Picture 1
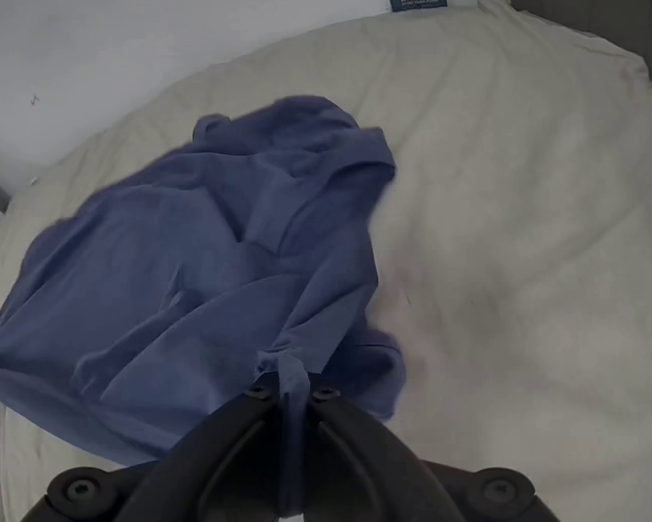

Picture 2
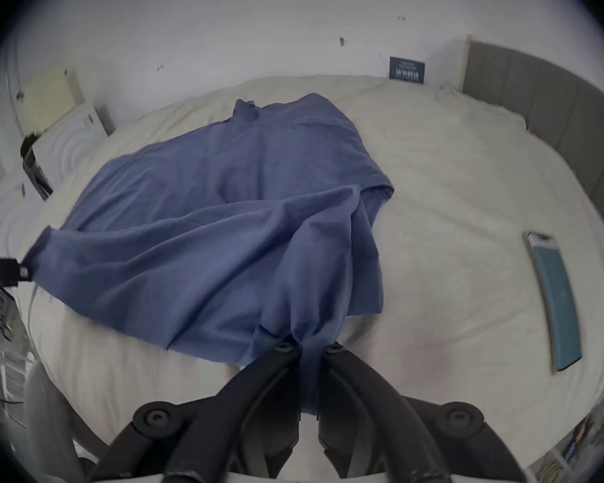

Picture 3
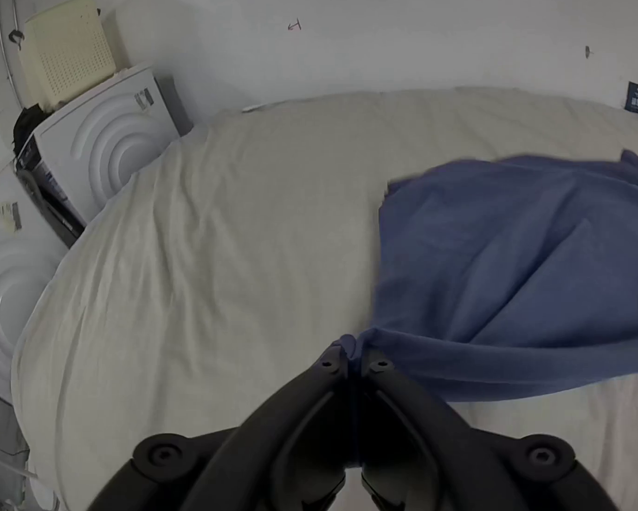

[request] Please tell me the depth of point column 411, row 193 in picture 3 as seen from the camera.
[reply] From the look of it, point column 411, row 193 in picture 3 is 285 millimeters from the camera.
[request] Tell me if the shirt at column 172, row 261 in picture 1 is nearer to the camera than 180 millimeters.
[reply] no
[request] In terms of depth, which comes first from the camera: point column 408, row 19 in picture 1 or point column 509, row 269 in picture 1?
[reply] The nearer to the camera, of point column 408, row 19 in picture 1 and point column 509, row 269 in picture 1, is point column 509, row 269 in picture 1.
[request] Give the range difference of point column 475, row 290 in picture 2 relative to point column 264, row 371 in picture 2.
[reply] Point column 475, row 290 in picture 2 is more remote from the camera than point column 264, row 371 in picture 2 by 54 millimeters.
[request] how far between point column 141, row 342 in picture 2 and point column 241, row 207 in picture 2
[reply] A straight line from point column 141, row 342 in picture 2 to point column 241, row 207 in picture 2 would be 146 millimeters long.
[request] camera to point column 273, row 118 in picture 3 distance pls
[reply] The image puts point column 273, row 118 in picture 3 at a depth of 655 millimeters.
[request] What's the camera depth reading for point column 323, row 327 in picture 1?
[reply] Measured from the camera, point column 323, row 327 in picture 1 is 162 millimeters away.
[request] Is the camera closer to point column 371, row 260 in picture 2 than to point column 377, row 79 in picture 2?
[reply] yes
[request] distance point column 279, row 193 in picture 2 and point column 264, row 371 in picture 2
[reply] The straight-line distance between point column 279, row 193 in picture 2 and point column 264, row 371 in picture 2 is 155 millimeters.
